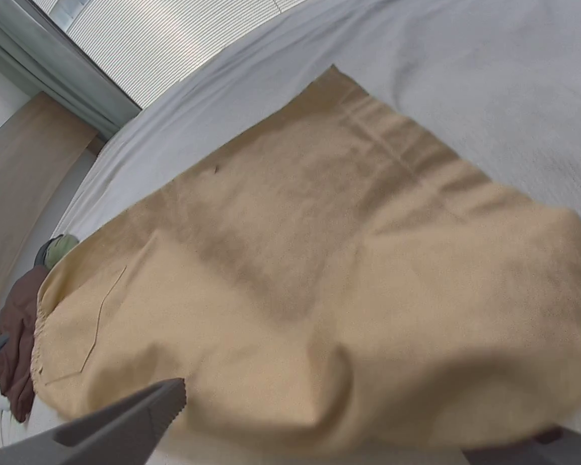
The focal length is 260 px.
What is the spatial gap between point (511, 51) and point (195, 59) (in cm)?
127.8

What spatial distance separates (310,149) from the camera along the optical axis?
17.9 centimetres

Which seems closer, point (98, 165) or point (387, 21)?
point (387, 21)

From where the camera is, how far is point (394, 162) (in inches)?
5.18

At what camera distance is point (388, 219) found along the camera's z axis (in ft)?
0.382

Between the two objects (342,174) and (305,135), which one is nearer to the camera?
(342,174)

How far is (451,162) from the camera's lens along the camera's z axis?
0.371 feet

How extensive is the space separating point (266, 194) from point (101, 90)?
138.7cm

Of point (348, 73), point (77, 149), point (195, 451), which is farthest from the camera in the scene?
point (77, 149)

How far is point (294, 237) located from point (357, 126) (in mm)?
87

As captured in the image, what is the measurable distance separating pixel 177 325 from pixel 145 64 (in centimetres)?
138.5

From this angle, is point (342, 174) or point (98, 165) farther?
point (98, 165)

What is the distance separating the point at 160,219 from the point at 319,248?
0.178m

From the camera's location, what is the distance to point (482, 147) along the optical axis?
4.57 inches

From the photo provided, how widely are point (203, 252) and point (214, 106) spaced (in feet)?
1.094

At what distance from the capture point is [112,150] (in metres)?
0.928

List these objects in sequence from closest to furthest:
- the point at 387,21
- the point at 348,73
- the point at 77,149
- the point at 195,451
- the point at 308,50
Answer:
the point at 195,451, the point at 348,73, the point at 387,21, the point at 308,50, the point at 77,149

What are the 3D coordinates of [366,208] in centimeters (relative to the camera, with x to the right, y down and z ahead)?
(3.8, -1.3, 12.9)

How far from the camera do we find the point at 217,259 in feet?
0.542

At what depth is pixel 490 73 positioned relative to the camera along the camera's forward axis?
0.467ft

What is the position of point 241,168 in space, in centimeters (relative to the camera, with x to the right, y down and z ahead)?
(-4.0, -5.2, 21.0)

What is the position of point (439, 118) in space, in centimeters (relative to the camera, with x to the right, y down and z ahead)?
(9.3, -7.4, 14.4)

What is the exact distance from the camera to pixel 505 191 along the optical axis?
0.087 meters
